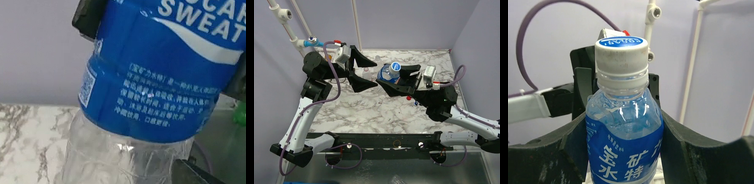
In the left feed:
Out of the point at (132, 67) and the point at (32, 87), the one further from the camera is the point at (32, 87).
Between the point at (208, 179) and the point at (10, 89), the object deeper in the scene is the point at (10, 89).
The distance from the camera to the point at (113, 116) is 14.0 centimeters.
The point at (18, 119) has a depth from the camera of 84.8 centimeters.
In this image, the depth of the point at (115, 153) is roughly 15.4 centimeters.
